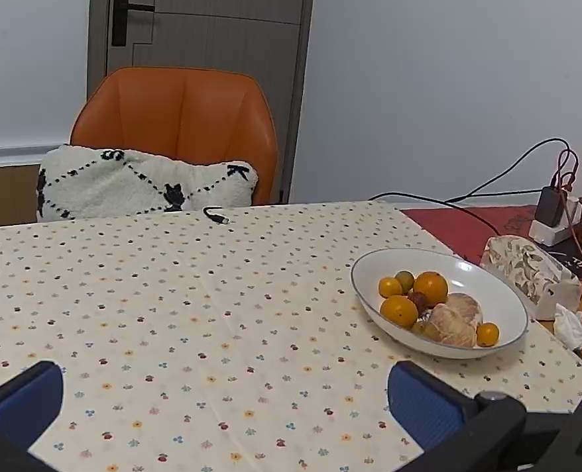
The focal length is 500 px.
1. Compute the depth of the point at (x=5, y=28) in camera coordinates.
55.0 in
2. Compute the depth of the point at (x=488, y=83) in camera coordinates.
46.2 in
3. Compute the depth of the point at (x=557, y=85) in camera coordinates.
38.7 in
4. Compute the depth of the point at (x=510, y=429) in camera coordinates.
3.2 in
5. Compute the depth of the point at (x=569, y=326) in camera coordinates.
19.8 in
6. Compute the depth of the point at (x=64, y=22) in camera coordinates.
58.8 in
